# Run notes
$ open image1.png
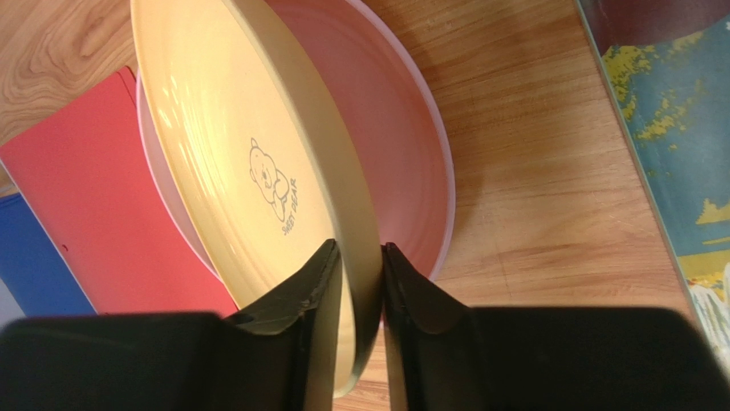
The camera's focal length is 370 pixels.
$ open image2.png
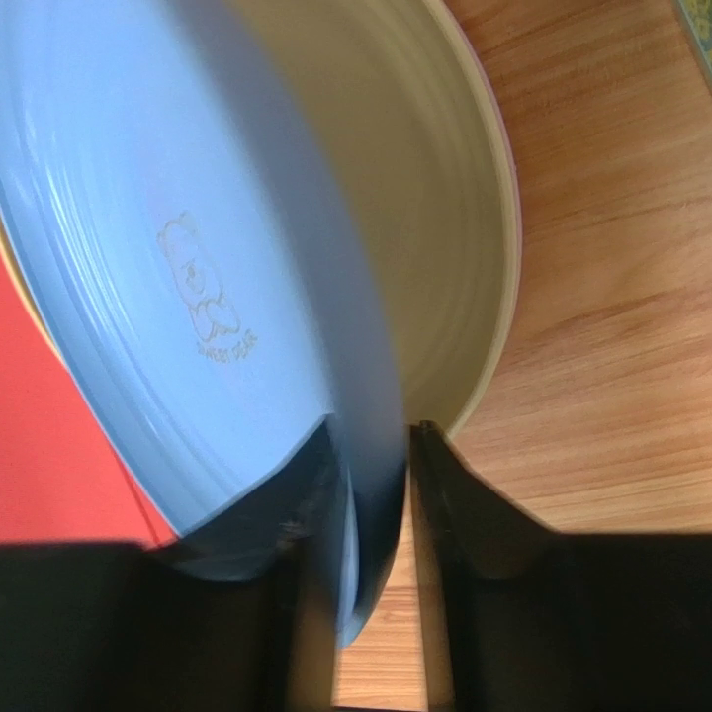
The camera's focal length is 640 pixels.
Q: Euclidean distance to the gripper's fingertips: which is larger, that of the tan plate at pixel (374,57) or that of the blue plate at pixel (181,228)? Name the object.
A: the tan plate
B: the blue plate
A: A
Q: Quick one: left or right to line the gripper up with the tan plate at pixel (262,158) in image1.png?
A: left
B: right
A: A
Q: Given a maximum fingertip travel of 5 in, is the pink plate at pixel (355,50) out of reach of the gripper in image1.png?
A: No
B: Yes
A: A
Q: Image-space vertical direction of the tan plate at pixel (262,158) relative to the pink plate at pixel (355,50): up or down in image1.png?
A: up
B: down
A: B
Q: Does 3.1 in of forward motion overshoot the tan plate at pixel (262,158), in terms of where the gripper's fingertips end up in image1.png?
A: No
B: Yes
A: B
